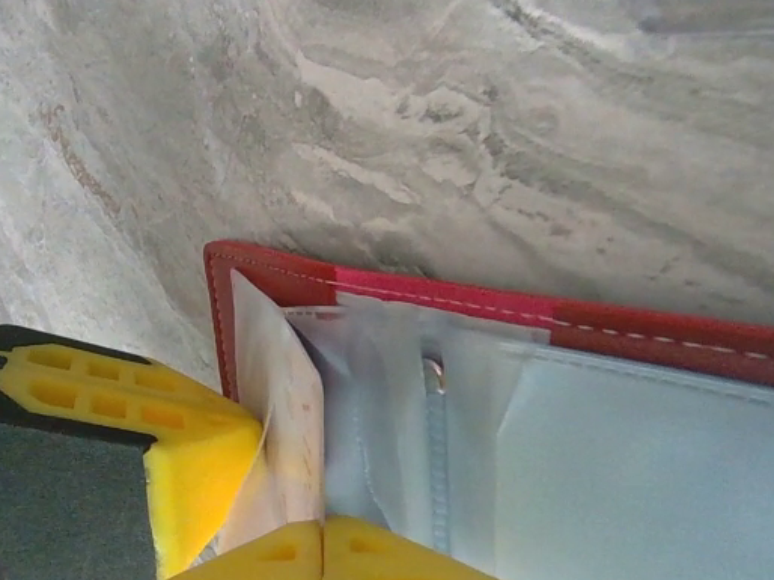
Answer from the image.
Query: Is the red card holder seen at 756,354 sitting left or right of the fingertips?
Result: right
